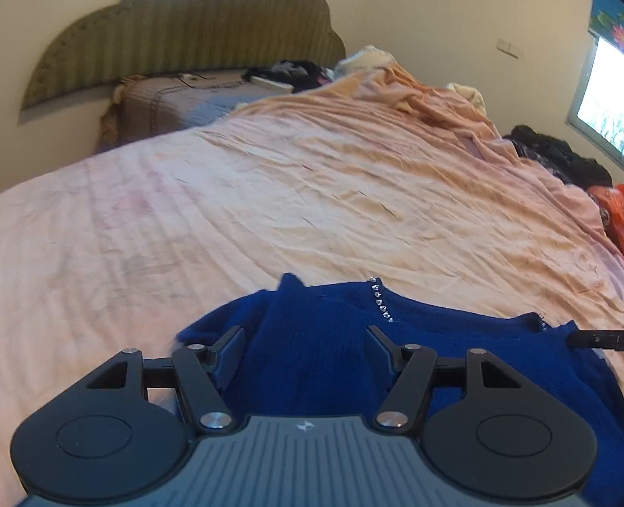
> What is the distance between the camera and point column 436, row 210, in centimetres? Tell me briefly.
Looking through the camera, point column 436, row 210 is about 37.2 cm away.
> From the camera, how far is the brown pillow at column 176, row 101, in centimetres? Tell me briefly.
The z-distance from the camera to the brown pillow at column 176, row 101 is 69.9 cm.
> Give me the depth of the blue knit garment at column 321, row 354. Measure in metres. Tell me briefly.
The blue knit garment at column 321, row 354 appears at a camera distance of 0.154 m.
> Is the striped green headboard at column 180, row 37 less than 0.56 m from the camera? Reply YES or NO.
NO
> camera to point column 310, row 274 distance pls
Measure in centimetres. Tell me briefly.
The range from the camera to point column 310, row 274 is 23.0 cm.
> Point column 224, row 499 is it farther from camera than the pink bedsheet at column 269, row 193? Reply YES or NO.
NO
